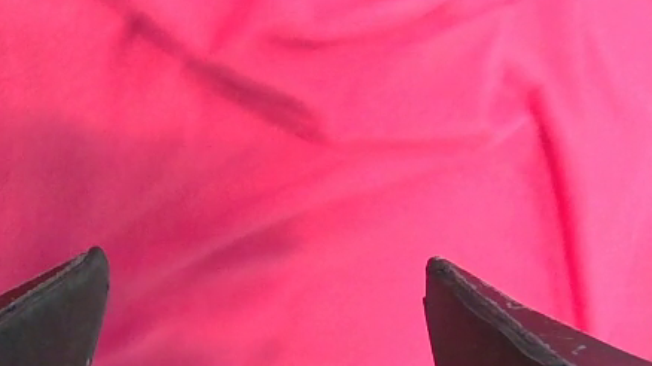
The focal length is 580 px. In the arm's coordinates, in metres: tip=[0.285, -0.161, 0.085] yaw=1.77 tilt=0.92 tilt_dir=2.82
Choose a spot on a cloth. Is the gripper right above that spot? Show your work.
Cloth: pixel (283, 72)
Spot straight below the gripper: (169, 229)
Offset right in the image: about 0.044 m
Offset up in the image: about 0.056 m
Image right, in the arm's axes = (cos(yaw), sin(yaw)) = (cos(1.77), sin(1.77)) = (-0.198, 0.980)
Image up, in the arm's axes = (-sin(yaw), cos(yaw)) = (-0.980, -0.198)
Move = offset right * image right + offset up * image up = 0.044 * (-0.198, 0.980) + 0.056 * (-0.980, -0.198) = (-0.064, 0.032) m
Target = tip + move = (0.285, -0.161) + (-0.064, 0.032) = (0.221, -0.129) m
Length of the move = sqrt((-0.064)^2 + 0.032^2) = 0.072 m
Lined up (within 0.02 m)? 0.072 >= 0.02, so no
